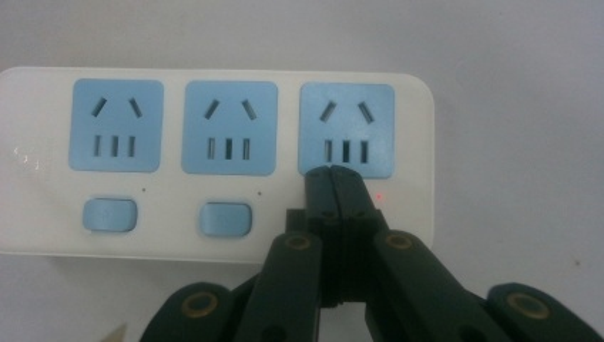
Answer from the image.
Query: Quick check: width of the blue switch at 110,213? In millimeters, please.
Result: 12 mm
